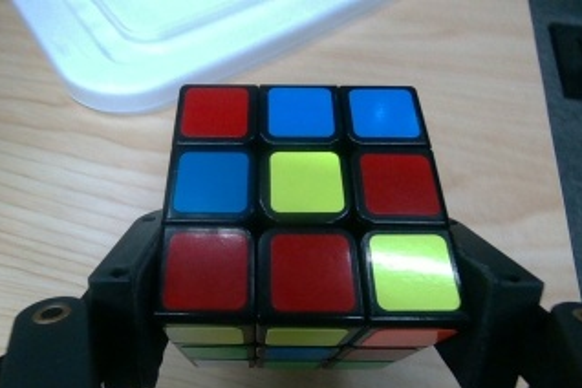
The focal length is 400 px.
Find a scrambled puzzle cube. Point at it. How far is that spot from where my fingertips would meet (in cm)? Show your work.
Where the fingertips would meet: at (285, 242), depth ≈ 11.2 cm
Scrambled puzzle cube: at (306, 183), depth ≈ 7.7 cm
Forward = object depth − fingertip depth = 7.7 − 11.2 = -3.5 cm
Right of the fingertips ≈ 0.1 cm
Down from the fingertips ≈ -1.3 cm
Straight-line distance = √(forward² + right² + down²) = √((-3.5)² + 0.1² + (-1.3)²) = 3.7 cm
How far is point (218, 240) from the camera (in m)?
0.07
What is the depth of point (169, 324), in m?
0.07
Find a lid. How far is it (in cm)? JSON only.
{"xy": [169, 37], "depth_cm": 20.5}
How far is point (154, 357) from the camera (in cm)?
7.6
